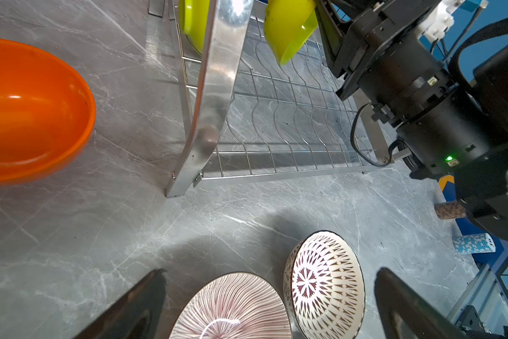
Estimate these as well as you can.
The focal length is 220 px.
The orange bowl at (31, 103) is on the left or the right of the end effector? Left
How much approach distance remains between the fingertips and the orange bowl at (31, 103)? 12.7 centimetres
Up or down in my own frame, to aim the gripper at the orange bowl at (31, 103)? Up
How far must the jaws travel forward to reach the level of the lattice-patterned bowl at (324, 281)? 13.0 centimetres
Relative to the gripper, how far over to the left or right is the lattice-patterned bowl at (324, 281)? Right by 7.2 centimetres
